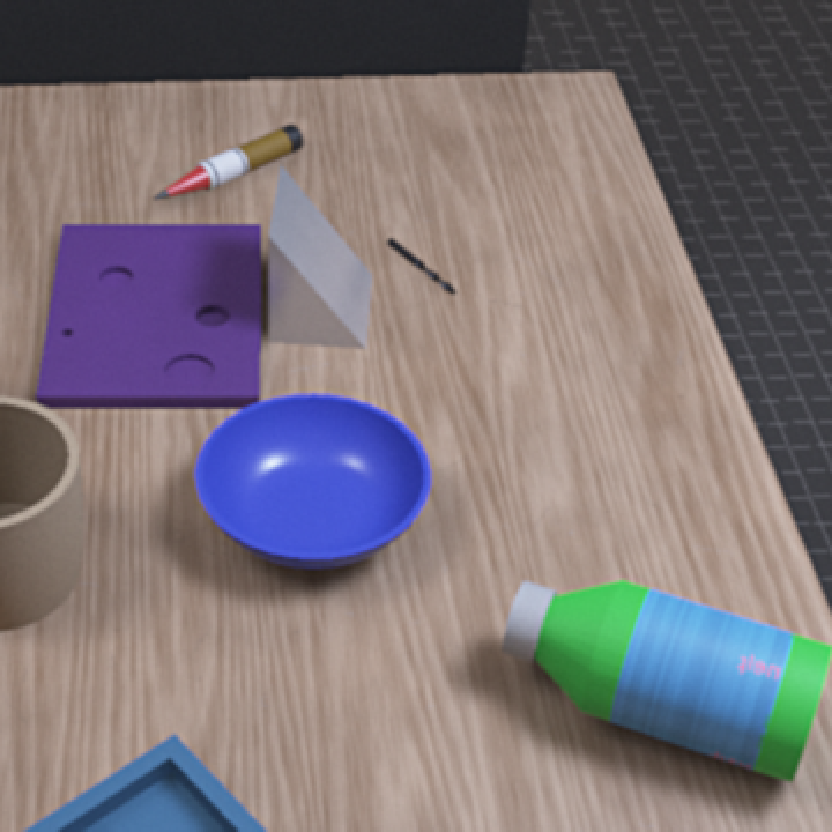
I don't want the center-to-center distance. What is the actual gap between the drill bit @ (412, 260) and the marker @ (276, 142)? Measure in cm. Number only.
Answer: 9
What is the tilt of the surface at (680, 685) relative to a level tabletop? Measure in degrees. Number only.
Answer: 51
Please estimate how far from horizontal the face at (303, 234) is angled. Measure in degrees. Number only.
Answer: 54
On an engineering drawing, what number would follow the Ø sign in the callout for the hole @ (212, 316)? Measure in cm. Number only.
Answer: 2
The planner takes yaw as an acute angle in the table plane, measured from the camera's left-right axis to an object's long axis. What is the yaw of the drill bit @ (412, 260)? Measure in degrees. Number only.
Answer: 51
